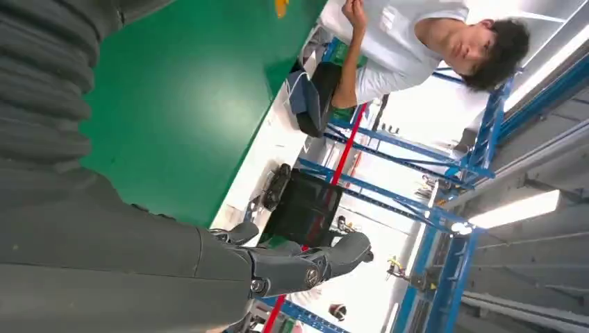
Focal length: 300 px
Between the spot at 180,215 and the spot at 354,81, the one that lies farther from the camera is the spot at 354,81.
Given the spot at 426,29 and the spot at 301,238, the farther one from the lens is the spot at 301,238.
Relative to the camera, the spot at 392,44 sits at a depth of 103 centimetres.
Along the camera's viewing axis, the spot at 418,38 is 99 centimetres out.
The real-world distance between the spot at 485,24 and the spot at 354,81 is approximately 44 centimetres.
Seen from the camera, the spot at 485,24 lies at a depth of 86 centimetres.
